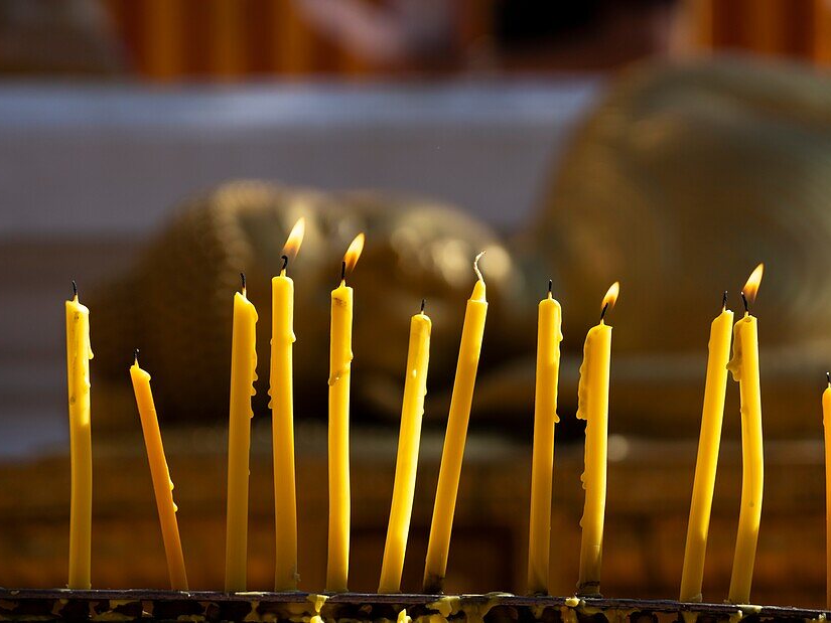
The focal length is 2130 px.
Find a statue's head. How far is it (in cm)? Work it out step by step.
Position in the image: (252, 245)
Opposite edges: (92, 321), (508, 258)
Span in the image = √((508 - 92)² + (321 - 258)²) = 421 px
True span ≈ 42.5 cm
Depth = focal length · true span / span in the image = 2130 · 42.5 / 421 = 215.0 cm
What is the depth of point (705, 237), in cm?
231.2
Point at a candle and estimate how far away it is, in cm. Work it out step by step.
Position in the image: (285, 416)
Opposite edges: (285, 589), (298, 220)
Span in the image = √((298 - 285)² + (589 - 220)²) = 369 px
True span ≈ 16.8 cm
Depth = focal length · true span / span in the image = 2130 · 16.8 / 369 = 97.0 cm
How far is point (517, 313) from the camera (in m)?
2.252
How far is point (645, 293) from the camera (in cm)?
229.6
